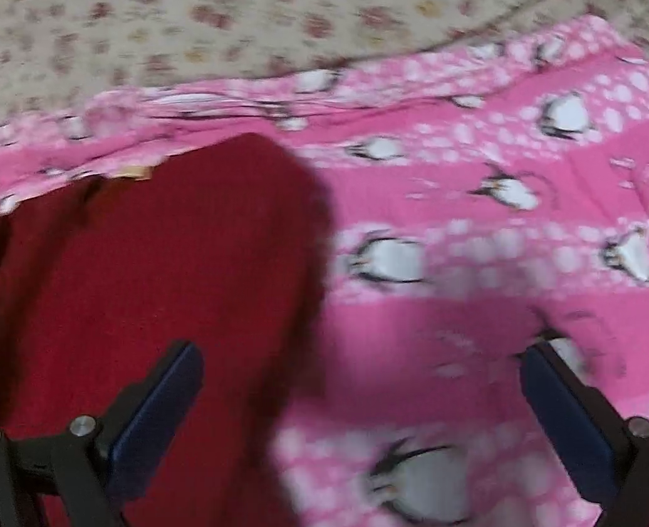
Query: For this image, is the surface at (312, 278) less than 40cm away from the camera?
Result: Yes
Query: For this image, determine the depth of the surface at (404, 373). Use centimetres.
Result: Approx. 19.1cm
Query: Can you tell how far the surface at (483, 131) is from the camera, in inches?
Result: Approx. 12.2in
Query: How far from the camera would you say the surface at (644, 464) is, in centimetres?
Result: Approx. 4.9cm
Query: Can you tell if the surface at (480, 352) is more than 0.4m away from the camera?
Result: No
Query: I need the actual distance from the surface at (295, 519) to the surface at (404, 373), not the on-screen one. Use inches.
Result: Approx. 3.7in
